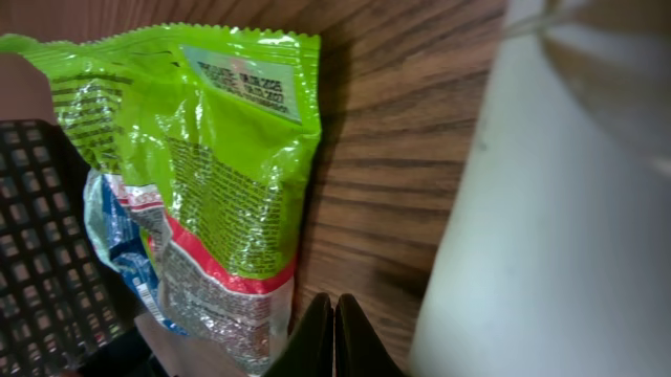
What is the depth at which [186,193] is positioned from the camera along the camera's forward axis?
132 millimetres

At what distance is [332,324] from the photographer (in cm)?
8.9

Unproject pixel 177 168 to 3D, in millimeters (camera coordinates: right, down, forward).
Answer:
(-60, -7, 132)

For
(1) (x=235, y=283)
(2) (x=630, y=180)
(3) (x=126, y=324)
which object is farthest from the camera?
(3) (x=126, y=324)

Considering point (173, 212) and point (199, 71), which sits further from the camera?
point (173, 212)

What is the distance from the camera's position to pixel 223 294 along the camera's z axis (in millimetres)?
129

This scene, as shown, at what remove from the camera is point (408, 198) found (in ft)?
0.287

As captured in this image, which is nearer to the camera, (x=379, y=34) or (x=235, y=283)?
(x=379, y=34)

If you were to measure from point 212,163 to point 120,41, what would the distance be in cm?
4.8

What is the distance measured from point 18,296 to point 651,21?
63.0cm

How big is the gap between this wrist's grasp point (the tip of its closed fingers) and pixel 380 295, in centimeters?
2.0

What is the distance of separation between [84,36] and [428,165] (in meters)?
0.347

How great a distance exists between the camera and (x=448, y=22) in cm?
6.7

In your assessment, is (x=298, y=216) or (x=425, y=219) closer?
(x=425, y=219)

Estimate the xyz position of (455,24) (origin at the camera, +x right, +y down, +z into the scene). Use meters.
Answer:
(0.024, -0.032, 0.066)

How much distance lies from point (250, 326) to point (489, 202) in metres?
0.108

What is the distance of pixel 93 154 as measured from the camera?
15.4 centimetres

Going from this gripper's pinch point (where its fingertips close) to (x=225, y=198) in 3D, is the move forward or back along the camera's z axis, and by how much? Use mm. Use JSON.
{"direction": "forward", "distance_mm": 18}

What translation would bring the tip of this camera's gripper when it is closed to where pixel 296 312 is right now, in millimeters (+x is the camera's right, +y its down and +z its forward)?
(-16, 22, 60)

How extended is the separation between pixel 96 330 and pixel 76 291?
6.8 centimetres

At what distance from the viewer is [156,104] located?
126mm

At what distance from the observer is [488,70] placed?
0.064 meters

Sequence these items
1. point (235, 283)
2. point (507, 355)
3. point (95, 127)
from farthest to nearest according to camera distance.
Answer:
1. point (95, 127)
2. point (235, 283)
3. point (507, 355)

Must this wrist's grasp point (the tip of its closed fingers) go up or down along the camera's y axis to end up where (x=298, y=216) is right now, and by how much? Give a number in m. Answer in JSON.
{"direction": "up", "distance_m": 0.025}

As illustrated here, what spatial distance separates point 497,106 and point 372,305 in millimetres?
74

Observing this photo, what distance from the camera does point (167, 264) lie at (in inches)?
5.86

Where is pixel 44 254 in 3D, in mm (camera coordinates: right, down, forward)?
(-398, 94, 465)
